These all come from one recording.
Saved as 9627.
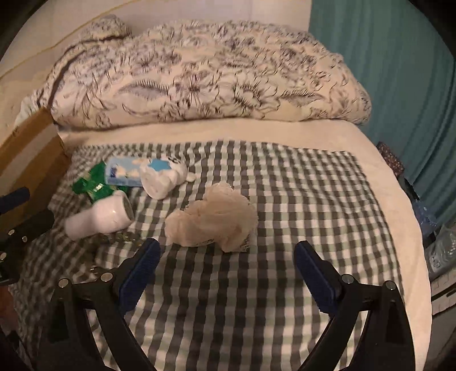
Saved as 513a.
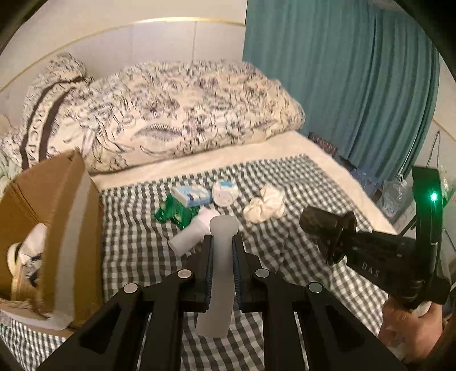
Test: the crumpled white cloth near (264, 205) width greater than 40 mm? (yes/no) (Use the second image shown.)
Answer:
Yes
